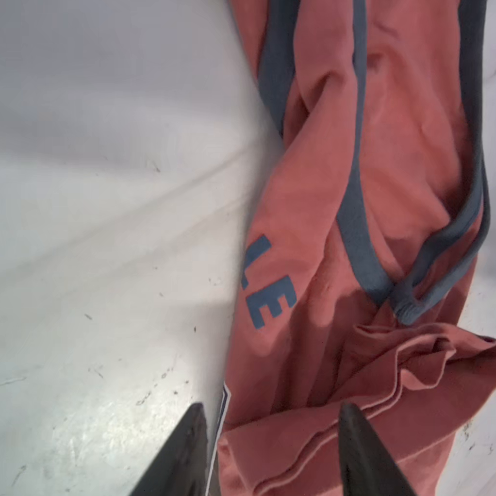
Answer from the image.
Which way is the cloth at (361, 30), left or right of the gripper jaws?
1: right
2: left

1

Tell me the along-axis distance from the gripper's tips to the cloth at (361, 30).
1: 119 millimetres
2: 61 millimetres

1

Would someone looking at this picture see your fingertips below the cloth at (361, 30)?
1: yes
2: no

1

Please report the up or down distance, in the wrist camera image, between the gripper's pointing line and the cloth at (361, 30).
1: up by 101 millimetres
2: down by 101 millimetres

1

